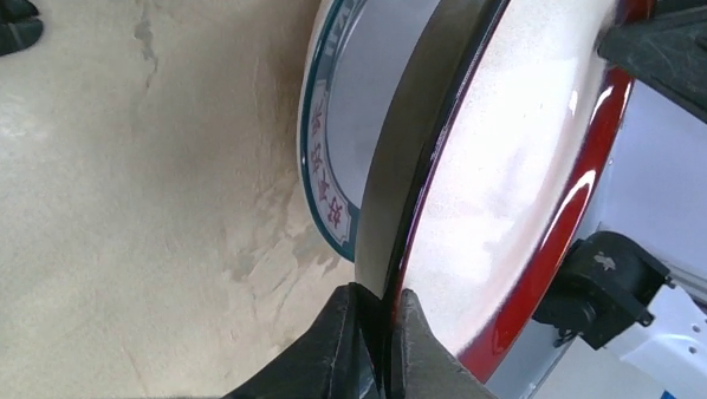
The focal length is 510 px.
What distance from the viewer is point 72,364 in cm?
23.5

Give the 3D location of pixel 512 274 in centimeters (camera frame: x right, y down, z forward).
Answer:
(8.1, 3.8, 25.1)

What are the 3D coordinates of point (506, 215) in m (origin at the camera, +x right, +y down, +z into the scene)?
(0.069, 0.007, 0.225)

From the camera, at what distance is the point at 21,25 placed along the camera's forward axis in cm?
16.6

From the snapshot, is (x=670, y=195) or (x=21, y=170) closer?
(x=21, y=170)

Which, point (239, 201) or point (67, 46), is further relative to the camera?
point (239, 201)

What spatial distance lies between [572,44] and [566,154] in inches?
2.47

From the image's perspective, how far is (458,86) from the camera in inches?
4.06

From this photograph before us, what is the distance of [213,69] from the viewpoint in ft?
0.736

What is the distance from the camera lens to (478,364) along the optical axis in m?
0.231

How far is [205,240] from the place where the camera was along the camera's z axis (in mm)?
258

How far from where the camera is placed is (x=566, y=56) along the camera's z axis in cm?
19.9

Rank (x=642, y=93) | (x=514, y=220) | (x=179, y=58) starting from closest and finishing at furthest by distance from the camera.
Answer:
1. (x=179, y=58)
2. (x=514, y=220)
3. (x=642, y=93)

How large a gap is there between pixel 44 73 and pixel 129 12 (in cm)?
3.6

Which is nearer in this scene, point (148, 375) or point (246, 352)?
point (148, 375)

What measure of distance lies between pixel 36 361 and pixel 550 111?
0.789ft

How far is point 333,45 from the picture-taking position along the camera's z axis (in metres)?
0.211

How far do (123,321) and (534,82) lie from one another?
0.209 metres

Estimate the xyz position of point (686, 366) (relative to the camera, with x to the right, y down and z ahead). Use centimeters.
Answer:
(24.5, 12.3, 34.6)

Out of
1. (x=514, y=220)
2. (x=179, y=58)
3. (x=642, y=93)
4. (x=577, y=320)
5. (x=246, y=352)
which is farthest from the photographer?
(x=642, y=93)

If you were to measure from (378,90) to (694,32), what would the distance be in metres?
0.139

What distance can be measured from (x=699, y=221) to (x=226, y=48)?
642 millimetres

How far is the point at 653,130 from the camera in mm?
600
